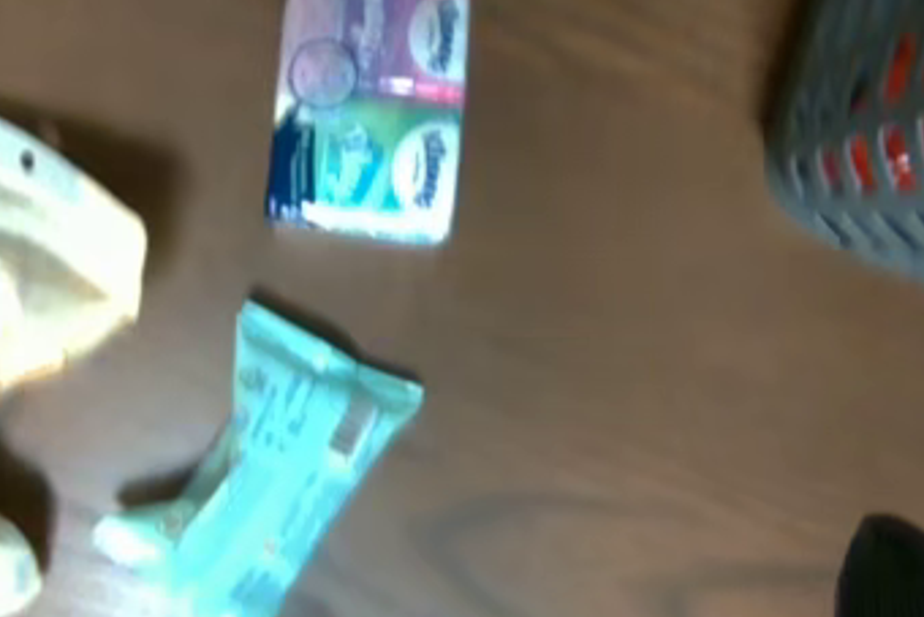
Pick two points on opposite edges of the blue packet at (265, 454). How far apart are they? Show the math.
Real size: about 12.5 cm
Opposite edges: (171, 597), (337, 348)
Size in pixels = sqrt((337 - 171)^2 + (597 - 348)^2) = 299 px
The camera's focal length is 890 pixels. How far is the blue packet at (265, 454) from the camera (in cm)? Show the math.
Depth = focal length * real size / size in pixels = 890 * 12.5 / 299 = 37.2 cm
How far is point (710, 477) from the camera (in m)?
0.399
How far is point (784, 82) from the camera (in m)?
0.397
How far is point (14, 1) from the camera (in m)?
0.395
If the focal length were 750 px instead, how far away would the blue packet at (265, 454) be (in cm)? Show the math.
Depth = focal length * real size / size in pixels = 750 * 12.5 / 299 = 31.4 cm
